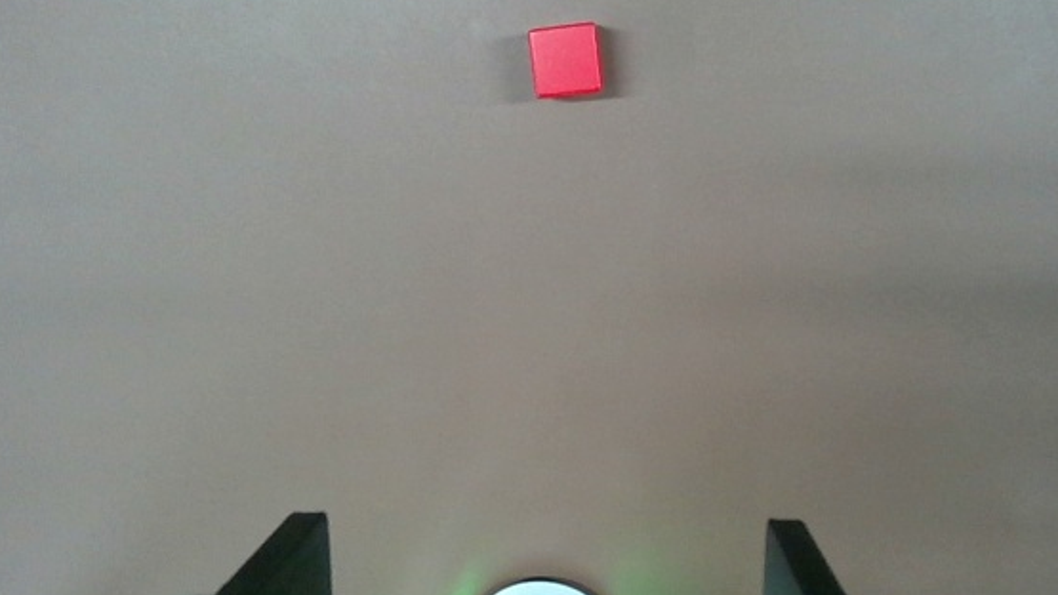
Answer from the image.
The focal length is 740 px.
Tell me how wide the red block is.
4.9 centimeters
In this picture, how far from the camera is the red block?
54.1 centimeters
